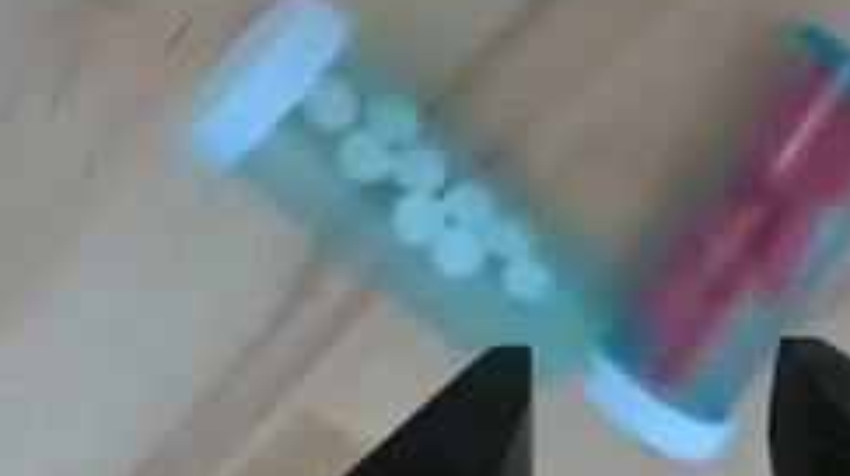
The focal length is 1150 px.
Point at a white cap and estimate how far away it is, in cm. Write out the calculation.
Position in the image: (680, 435)
Edge pixels: (588, 380), (717, 450)
Size in pixels = √((717 − 588)² + (450 − 380)²) = 147 px
Physical size ≈ 2.2 cm
Depth = focal length × physical size ÷ size in pixels = 1150 × 2.2 ÷ 147 = 17.2 cm
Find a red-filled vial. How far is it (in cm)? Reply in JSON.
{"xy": [750, 260], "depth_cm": 16.4}
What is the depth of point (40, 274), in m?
0.17
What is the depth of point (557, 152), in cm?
17.3
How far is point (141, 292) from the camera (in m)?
0.17
